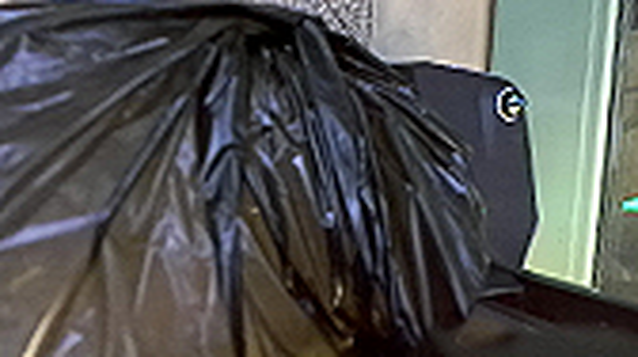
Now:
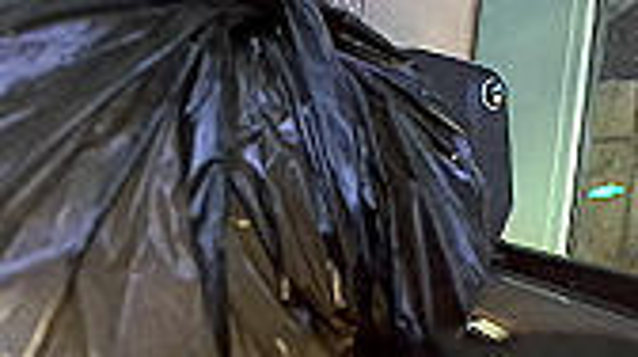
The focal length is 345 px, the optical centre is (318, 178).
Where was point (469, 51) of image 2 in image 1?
[483, 62]
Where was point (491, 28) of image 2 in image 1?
[508, 37]
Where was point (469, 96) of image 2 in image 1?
[483, 108]
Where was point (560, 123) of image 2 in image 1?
[585, 134]
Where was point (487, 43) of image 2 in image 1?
[504, 54]
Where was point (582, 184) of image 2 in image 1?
[613, 199]
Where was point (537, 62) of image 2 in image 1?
[558, 71]
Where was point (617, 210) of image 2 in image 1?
out of view
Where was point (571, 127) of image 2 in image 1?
[598, 138]
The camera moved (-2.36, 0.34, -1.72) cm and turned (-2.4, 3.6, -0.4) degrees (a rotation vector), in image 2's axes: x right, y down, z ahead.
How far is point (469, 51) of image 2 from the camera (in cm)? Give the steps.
Same point in image 1: (483, 62)
Lens distortion: small
Corrected for the turn = (483, 62) rotated by (2.4, -3.6, 0.4) degrees = (460, 50)
Shift in x = 460 - 469 = -9 px, too small to triangulate
Estimated depth ≈ 94.1 cm
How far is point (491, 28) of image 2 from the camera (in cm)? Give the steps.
Same point in image 1: (508, 37)
Lens distortion: small
Corrected for the turn = (508, 37) rotated by (2.4, -3.6, 0.4) degrees = (485, 26)
Shift in x = 485 - 491 = -6 px, too small to triangulate
Estimated depth ≈ 86.4 cm
